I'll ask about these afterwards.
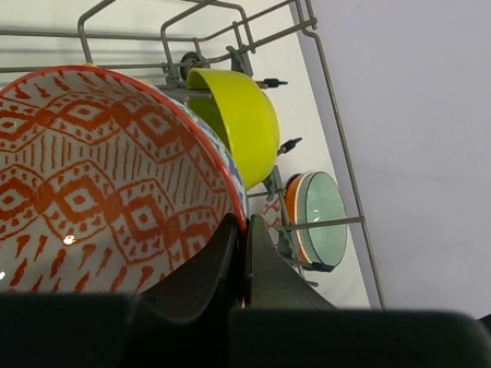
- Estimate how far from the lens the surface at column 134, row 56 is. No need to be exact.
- 42 centimeters
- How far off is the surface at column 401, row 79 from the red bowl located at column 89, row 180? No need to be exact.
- 61 centimeters
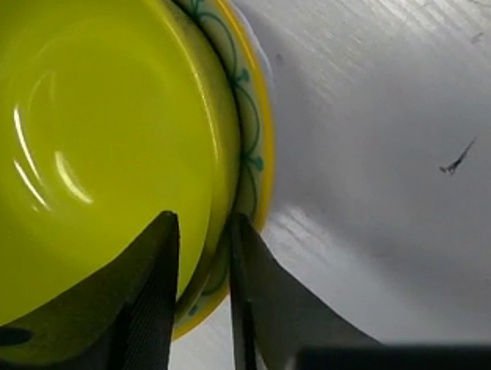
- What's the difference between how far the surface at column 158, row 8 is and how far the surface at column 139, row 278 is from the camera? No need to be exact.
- 4 centimeters
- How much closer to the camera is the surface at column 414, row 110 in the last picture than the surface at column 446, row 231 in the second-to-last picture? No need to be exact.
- 49 centimeters
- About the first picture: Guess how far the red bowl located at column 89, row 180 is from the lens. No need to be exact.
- 19 centimeters
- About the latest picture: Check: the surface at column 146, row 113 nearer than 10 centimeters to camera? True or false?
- False
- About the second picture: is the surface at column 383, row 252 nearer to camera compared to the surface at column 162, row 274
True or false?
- False
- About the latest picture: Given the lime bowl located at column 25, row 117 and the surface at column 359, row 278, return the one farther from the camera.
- The surface at column 359, row 278
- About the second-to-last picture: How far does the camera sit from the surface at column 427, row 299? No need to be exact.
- 74 centimeters
